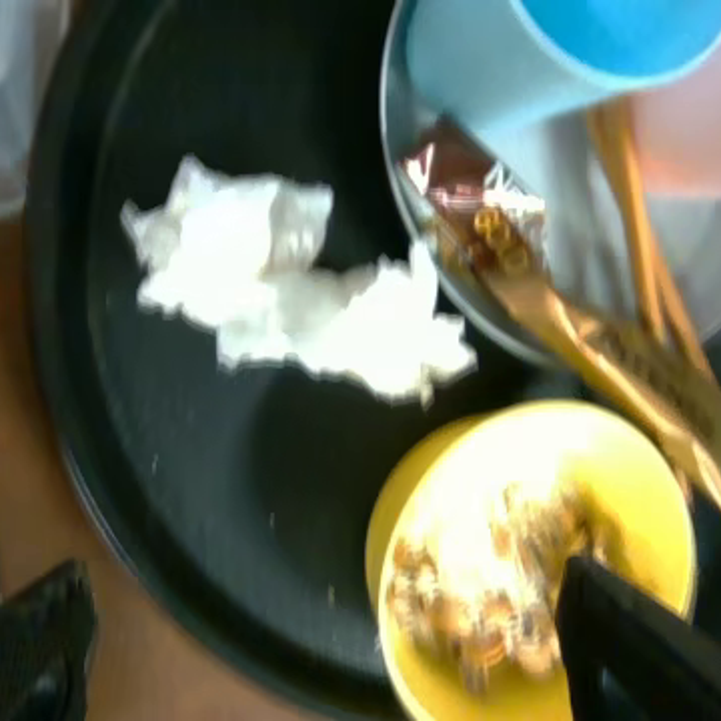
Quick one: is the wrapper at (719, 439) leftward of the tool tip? No
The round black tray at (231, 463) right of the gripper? No
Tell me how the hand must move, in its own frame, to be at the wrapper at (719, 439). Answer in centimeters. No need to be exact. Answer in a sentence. The fingertips will meet the wrapper at (719, 439) after a gripper-frame move of 13cm right, 5cm down and 12cm forward.
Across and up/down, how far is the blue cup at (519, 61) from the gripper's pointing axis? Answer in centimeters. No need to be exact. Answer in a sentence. The alignment correction needed for the blue cup at (519, 61) in the gripper's frame is 5cm right and 7cm up.
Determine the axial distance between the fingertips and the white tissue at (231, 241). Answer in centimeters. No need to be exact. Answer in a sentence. The approach depth from the fingertips to the white tissue at (231, 241) is about 11cm.
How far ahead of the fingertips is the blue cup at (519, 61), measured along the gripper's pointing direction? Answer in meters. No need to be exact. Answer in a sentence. The approach-axis offset between the TCP and the blue cup at (519, 61) is 0.12m.
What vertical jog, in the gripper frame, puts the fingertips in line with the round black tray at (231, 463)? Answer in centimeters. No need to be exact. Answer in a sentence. For the arm to point straight at the round black tray at (231, 463), its up/down shift in the end effector's frame is 6cm down.
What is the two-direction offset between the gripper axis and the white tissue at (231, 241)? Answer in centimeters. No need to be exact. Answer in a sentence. The alignment correction needed for the white tissue at (231, 241) in the tool frame is 3cm left and 2cm up.
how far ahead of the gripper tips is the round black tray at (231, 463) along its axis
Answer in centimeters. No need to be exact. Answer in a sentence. Along where the gripper points, the separation between its tips and the round black tray at (231, 463) is 12cm.
